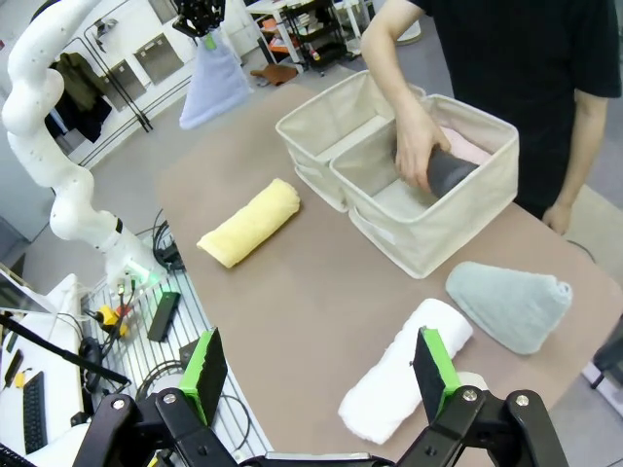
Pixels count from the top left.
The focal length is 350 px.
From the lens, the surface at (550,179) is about 67.9 centimetres away.
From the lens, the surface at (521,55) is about 50.3 centimetres away.
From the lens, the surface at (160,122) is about 374.8 centimetres away.
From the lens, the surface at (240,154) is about 99.5 centimetres away.
